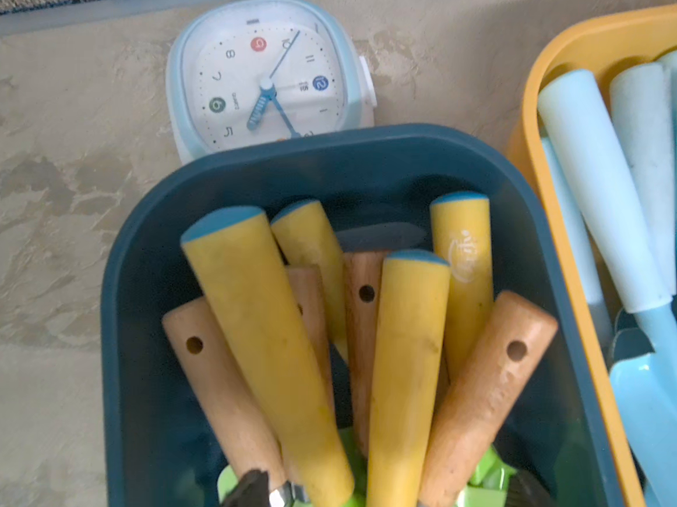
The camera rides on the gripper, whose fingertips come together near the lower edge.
Lateral offset, tool tip to the yellow storage box @ (637, 21)?
A: 10.8 centimetres to the right
B: 10.8 centimetres to the left
A
Lateral offset, tool tip to the pale blue clock @ (269, 75)?
A: 5.9 centimetres to the right
B: 5.9 centimetres to the left
B
I need the approach-axis distance from the fingertips to the pale blue clock @ (269, 75).
A: 24.3 centimetres
B: 14.4 centimetres
B
Forward distance along the gripper's pointing direction, fingertips to the yellow storage box @ (637, 21)?
A: 13.9 centimetres
B: 64.9 centimetres
C: 30.0 centimetres
D: 140.5 centimetres
A
Gripper-frame vertical error to the pale blue clock @ (269, 75)?
A: 8.1 centimetres down
B: 8.1 centimetres up
B
